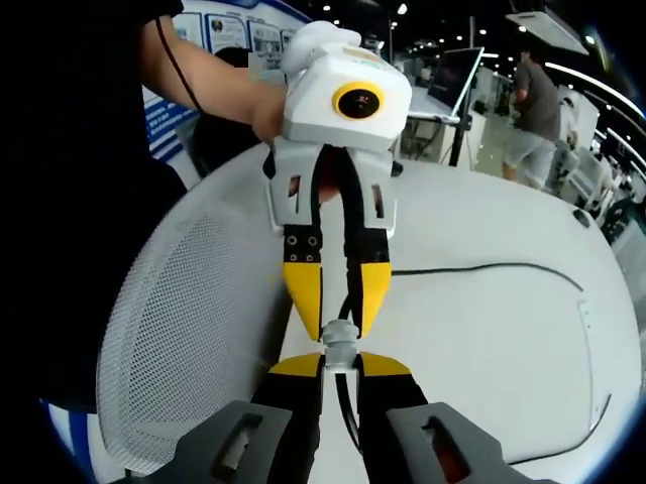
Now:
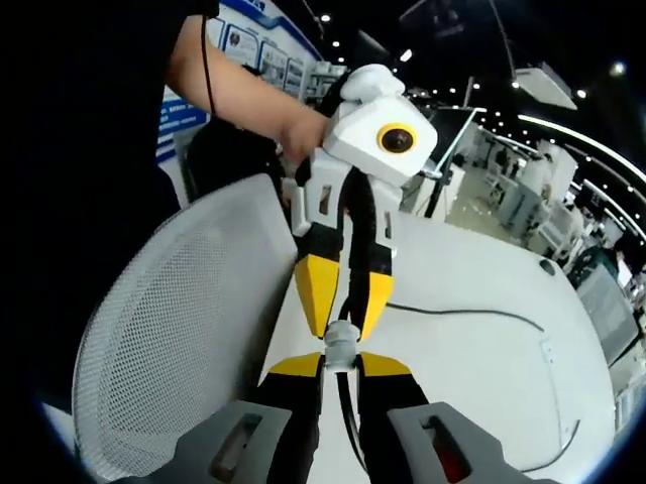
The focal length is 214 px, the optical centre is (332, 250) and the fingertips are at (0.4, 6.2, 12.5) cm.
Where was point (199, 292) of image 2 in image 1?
[209, 279]
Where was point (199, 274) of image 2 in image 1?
[207, 260]
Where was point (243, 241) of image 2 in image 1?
[251, 217]
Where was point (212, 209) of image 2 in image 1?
[212, 191]
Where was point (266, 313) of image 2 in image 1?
[283, 292]
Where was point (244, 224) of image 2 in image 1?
[250, 198]
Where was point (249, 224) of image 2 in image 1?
[255, 197]
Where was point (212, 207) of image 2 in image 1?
[211, 189]
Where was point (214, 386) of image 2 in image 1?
[234, 372]
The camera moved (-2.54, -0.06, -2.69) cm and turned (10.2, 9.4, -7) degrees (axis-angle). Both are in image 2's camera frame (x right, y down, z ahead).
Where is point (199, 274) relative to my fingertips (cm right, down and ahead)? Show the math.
Same point in image 1: (207, 260)
Lens distortion: large, but it has little effect on this depth
Corrected for the turn = (207, 260) rotated by (-10.2, -9.4, 7) degrees = (148, 282)
Shift in x = 148 - 199 = -51 px
Pixels from centre = 148 - 332 = -184 px
Depth = (focal length * move right - pixels from centre * move ahead) / shift = (214 * (-2.54) - (-184) * (-2.69)) / (-51) = (-543.56 - 494.96) / (-51) = -1038.52 / (-51) = 20.4 cm
Right of the camera: about -14.9 cm
Down from the camera: about 2.7 cm
From the fingertips = (right, down, depth) - fingertips = (-14.9, 2.7, 20.4) - (0.4, 6.2, 12.5) = (-15.3, -3.5, 7.9) cm
Between the fingers? no
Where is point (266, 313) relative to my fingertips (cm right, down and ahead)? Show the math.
Same point in image 1: (283, 292)
Lens distortion: too large to triangulate
Depth by eye: about 30.7 cm
Right of the camera: about -10.1 cm
Down from the camera: about 9.6 cm
From the fingertips = (right, down, depth) - fingertips = (-10.1, 9.6, 30.7) - (0.4, 6.2, 12.5) = (-10.5, 3.4, 18.2) cm
Between the fingers? no
